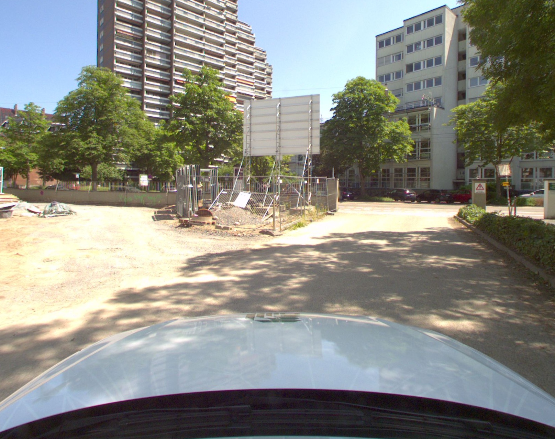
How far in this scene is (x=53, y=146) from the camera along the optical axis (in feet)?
94.9

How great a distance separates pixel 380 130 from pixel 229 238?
30.5m

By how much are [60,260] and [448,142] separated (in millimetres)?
47973

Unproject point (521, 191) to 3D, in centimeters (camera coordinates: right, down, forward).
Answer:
(2842, -332, 3956)

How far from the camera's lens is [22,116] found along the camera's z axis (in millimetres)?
33867

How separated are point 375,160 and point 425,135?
30.0 ft

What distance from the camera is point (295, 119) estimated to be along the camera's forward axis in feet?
65.0

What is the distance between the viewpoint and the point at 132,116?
3196cm

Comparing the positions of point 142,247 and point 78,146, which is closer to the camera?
point 142,247

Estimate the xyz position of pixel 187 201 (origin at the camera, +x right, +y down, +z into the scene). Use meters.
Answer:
(-4.40, -0.92, 16.02)

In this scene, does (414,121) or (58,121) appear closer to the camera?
(58,121)

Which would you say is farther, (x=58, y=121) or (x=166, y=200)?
(x=58, y=121)

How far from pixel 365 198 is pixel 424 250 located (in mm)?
31318

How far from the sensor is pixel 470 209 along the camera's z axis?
1506cm

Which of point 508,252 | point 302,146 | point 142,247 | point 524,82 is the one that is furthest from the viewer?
point 302,146

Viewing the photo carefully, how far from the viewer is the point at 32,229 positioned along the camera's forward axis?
11.8 metres

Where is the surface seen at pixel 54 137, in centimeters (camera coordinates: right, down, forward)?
(-2177, -791, 3124)

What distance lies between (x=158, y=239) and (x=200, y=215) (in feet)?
10.4

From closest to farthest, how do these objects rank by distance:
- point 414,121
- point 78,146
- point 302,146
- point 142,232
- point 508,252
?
point 508,252
point 142,232
point 302,146
point 78,146
point 414,121

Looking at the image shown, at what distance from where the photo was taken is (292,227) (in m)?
12.6

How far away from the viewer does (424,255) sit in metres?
7.70

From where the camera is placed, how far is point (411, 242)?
9.57 meters

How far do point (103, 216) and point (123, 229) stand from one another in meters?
5.96
